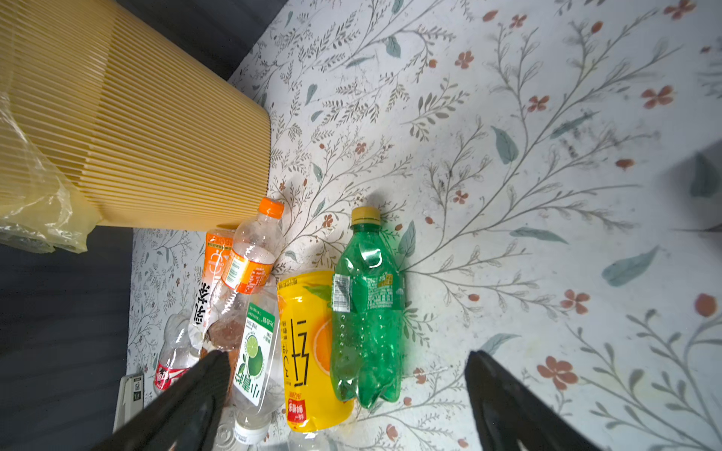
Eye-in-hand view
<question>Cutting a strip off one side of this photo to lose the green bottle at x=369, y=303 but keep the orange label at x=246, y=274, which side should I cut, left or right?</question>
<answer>right</answer>
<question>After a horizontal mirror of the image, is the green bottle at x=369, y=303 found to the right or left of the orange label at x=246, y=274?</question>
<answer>left</answer>
